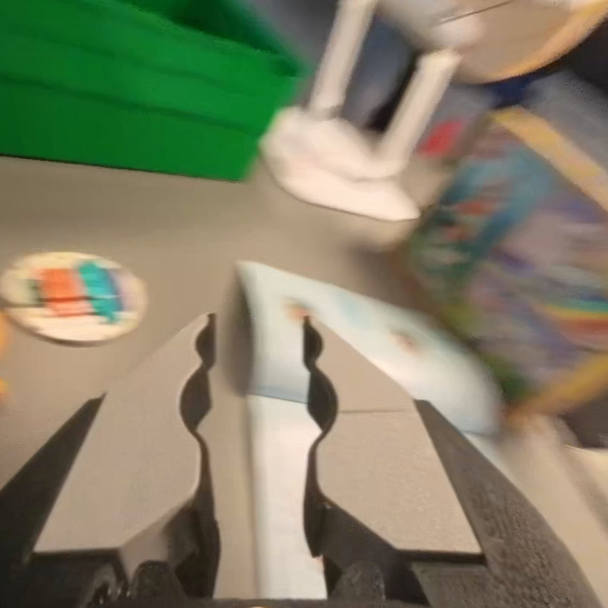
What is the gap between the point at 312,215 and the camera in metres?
0.41

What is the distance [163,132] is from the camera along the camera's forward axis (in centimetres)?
30.2

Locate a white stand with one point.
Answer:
[352,135]

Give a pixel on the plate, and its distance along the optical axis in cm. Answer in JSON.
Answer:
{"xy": [72, 298], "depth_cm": 20.4}

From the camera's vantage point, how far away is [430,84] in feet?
1.40

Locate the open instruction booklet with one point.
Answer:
(352, 342)

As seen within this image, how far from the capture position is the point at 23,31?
21.5 cm

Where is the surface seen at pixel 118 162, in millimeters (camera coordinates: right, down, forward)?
(-142, -102, 303)

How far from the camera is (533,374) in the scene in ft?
0.97

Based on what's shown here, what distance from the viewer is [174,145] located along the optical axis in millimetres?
315

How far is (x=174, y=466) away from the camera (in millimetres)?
72

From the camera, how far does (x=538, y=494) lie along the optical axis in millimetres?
274

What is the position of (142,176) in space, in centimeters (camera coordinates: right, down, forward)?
(-12.9, -9.6, 31.5)

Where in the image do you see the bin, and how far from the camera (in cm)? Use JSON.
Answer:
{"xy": [15, 57], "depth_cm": 22.0}
